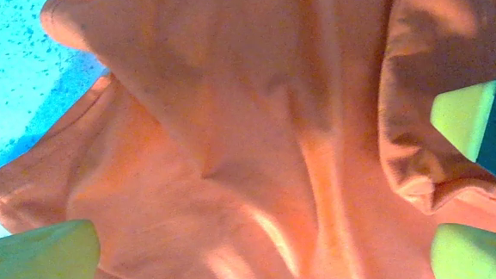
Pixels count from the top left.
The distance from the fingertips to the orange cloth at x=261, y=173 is 5.2 inches.
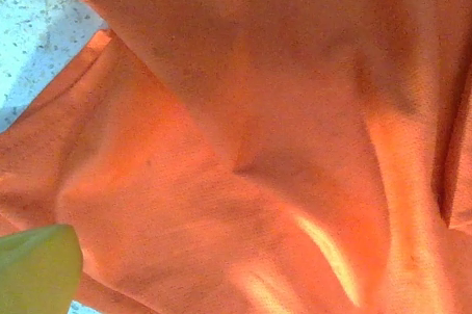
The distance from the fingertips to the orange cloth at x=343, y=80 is 4.7 inches.
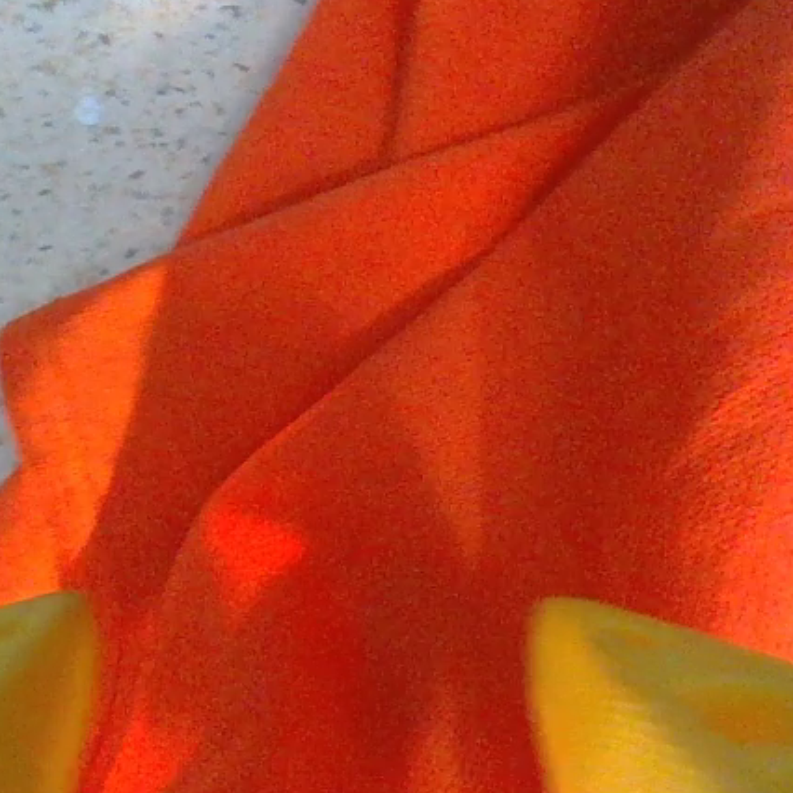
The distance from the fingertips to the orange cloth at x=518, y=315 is 3.3 inches.
